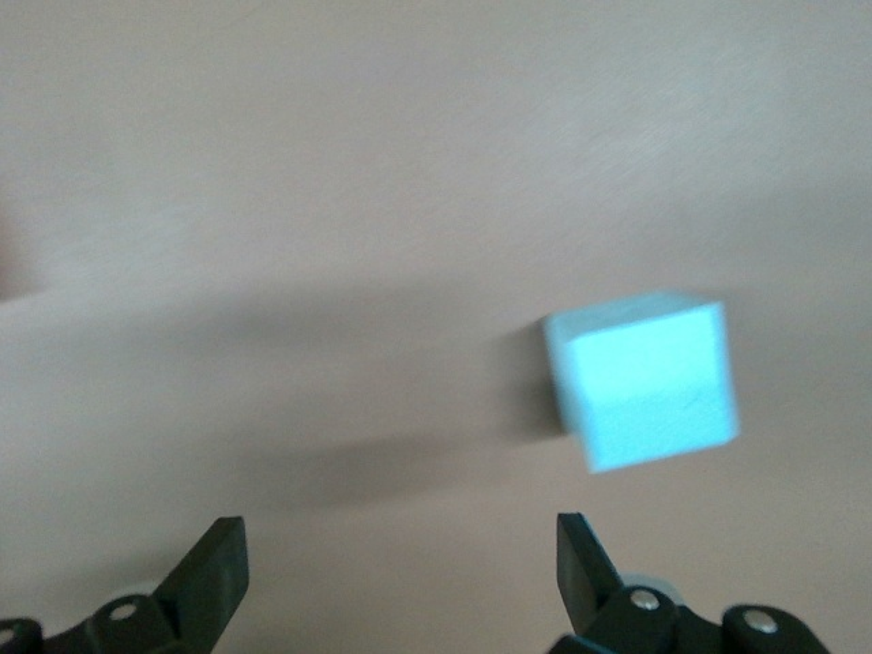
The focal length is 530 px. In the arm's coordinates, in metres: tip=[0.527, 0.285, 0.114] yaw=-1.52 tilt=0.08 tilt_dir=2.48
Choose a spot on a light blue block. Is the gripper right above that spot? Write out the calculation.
Light blue block: at (641, 364)
Spot straight below the gripper: (428, 402)
Error right in the picture ≈ 0.090 m
Error up in the picture ≈ 0.036 m
Picture right, in the arm's axes = (cos(yaw), sin(yaw)) = (cos(-1.52), sin(-1.52)) = (0.051, -0.999)
Picture up, in the arm's axes = (-sin(yaw), cos(yaw)) = (0.999, 0.051)
Move = error right · picture right + error up · picture up = 0.090 · (0.051, -0.999) + 0.036 · (0.999, 0.051) = (0.041, -0.088) m
Goal = tip + move = (0.527, 0.285) + (0.041, -0.088) = (0.568, 0.197) m
Distance to move = √(0.041² + (-0.088)²) = 0.097 m
Lined up (within 0.02 m)? 0.097 ≥ 0.02, so no
